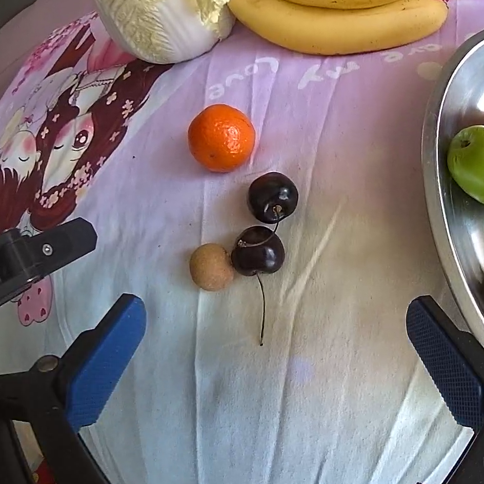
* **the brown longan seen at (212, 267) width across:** 22 millimeters
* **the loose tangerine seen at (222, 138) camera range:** 166 millimeters
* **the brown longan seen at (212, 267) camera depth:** 153 millimeters
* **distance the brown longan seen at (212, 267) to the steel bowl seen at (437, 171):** 117 millimeters
